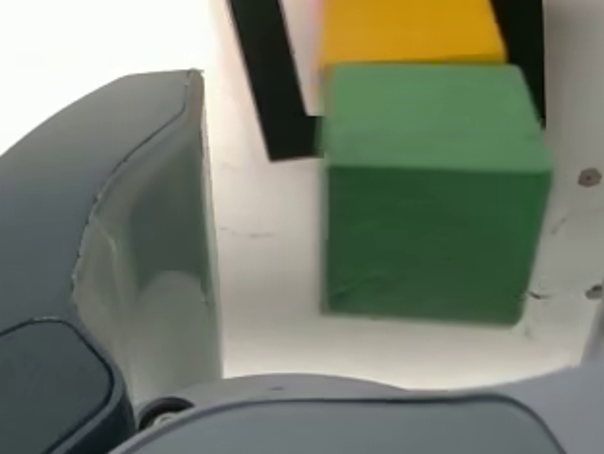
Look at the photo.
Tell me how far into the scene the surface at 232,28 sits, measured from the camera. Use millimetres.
Approx. 251 millimetres
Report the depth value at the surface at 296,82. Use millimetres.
Approx. 263 millimetres
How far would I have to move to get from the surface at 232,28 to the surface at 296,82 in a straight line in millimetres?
Approx. 30 millimetres
